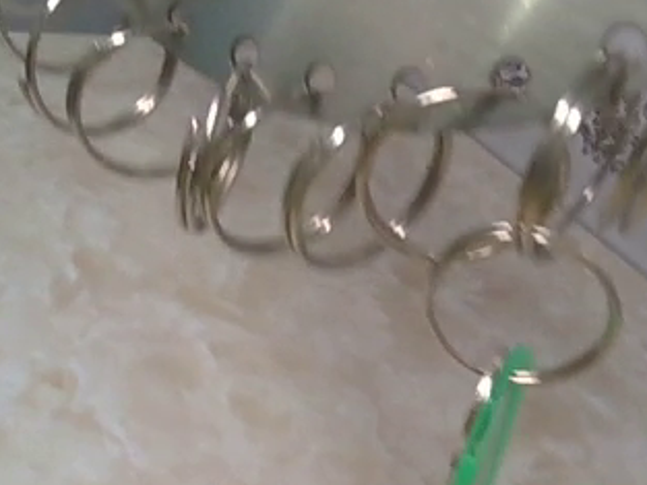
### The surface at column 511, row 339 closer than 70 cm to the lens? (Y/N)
Y.

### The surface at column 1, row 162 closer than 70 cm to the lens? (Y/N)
Y.

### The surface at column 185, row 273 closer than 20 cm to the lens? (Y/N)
N.

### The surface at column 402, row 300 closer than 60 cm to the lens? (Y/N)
Y.

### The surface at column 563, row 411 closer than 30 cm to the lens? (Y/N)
N.

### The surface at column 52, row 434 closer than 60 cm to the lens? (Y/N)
Y.

